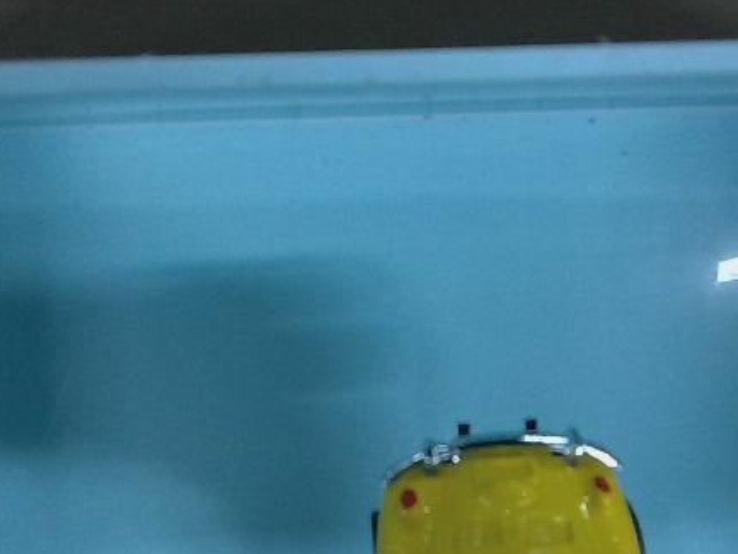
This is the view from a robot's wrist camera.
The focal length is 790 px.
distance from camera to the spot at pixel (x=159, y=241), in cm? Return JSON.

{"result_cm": 19.4}

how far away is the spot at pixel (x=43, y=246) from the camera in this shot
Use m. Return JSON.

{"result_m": 0.197}

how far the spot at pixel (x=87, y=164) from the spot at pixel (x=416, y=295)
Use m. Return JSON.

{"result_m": 0.084}

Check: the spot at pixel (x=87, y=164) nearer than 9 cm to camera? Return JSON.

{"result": false}

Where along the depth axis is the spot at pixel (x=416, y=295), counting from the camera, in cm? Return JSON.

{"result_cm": 19.3}

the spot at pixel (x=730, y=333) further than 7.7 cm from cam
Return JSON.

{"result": true}

